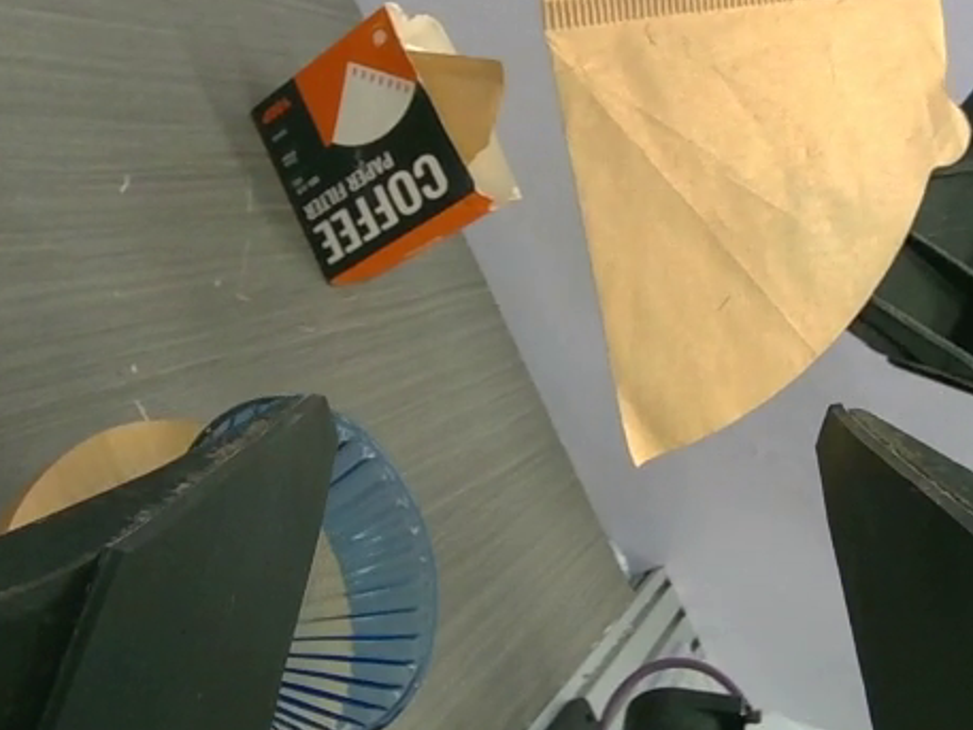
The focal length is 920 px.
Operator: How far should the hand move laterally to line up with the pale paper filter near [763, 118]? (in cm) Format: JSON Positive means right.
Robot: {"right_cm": 4.6}
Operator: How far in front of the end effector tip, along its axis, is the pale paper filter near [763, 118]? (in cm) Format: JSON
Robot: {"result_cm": 9.8}
